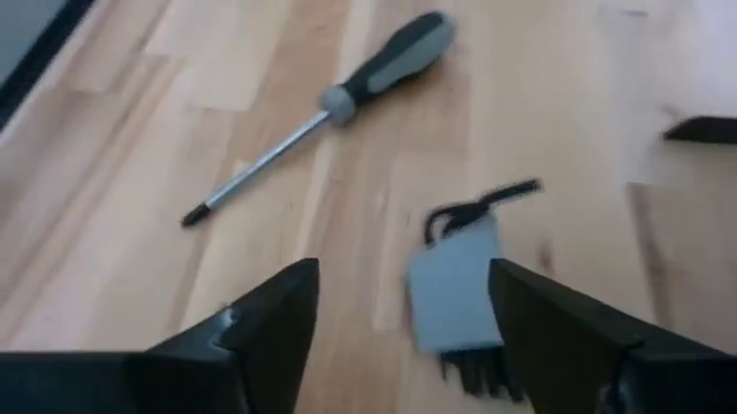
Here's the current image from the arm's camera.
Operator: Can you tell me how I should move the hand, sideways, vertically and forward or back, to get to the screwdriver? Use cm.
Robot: 1.8 cm right, then 7.0 cm up, then 14.7 cm forward
